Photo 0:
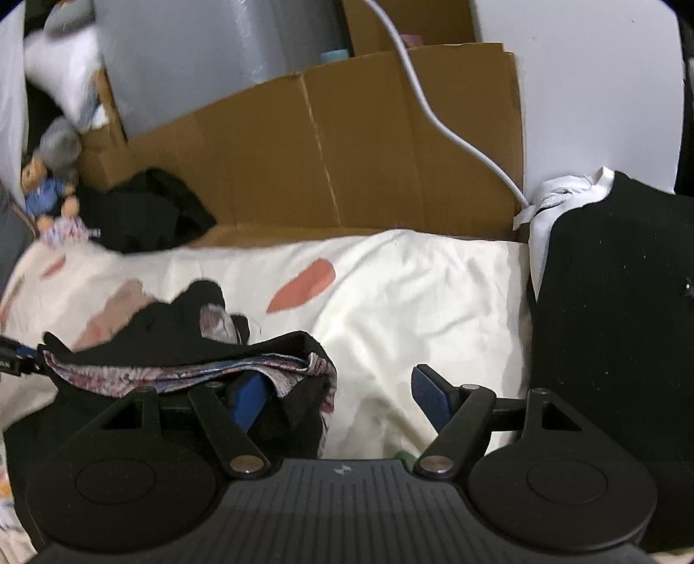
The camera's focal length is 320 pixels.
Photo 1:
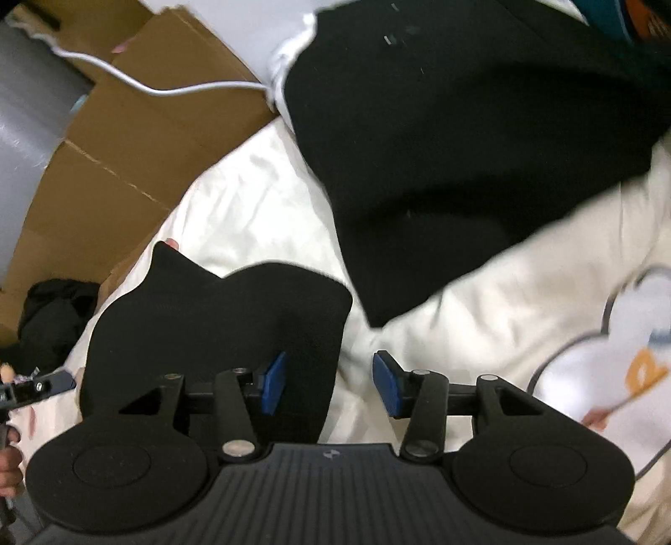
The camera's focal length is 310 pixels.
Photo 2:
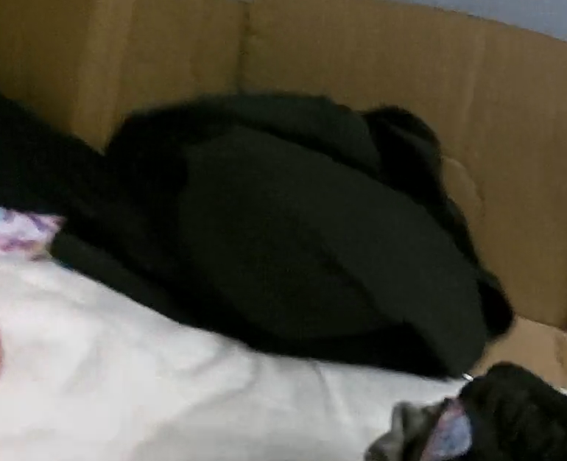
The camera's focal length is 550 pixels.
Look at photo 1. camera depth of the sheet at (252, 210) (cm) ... 27.4
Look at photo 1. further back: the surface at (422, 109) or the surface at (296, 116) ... surface at (296, 116)
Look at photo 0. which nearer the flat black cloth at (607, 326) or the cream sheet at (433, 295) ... flat black cloth
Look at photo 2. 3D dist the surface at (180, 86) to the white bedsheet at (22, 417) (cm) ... 28.1
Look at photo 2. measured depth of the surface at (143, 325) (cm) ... 28.6
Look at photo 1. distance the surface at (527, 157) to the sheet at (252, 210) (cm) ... 22.6
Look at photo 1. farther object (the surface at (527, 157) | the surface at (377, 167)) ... surface at (377, 167)
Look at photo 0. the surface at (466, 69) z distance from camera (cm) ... 22.3
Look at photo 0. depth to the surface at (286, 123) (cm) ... 35.5
